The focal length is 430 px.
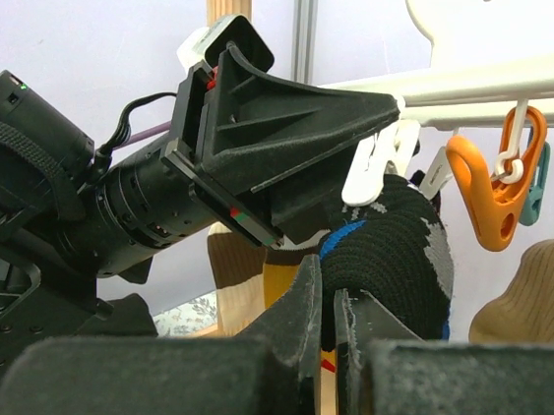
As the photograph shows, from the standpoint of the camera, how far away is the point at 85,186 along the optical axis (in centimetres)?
25.1

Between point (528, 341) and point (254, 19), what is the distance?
0.676 meters

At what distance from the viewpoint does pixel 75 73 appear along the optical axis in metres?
0.577

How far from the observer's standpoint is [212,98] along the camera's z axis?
21.8cm

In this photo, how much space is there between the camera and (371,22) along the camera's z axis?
0.716m

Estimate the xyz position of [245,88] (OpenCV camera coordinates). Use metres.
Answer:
(-0.015, -0.062, 0.225)

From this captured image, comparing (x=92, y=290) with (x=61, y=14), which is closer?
(x=92, y=290)

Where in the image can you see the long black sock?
(396, 255)

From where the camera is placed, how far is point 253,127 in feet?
0.659

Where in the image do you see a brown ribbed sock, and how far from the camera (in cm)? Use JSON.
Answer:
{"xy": [552, 279], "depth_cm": 22.6}

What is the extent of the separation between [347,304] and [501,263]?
0.605 m

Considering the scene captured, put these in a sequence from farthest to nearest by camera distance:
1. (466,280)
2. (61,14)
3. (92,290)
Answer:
(466,280), (61,14), (92,290)

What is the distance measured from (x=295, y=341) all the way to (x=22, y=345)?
23.9 centimetres

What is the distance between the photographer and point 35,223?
248 mm

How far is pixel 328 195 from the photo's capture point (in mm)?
201

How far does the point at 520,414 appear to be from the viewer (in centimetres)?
2.8

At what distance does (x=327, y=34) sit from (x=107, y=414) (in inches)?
32.50

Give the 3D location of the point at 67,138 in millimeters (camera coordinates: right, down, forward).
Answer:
(-107, -36, 235)
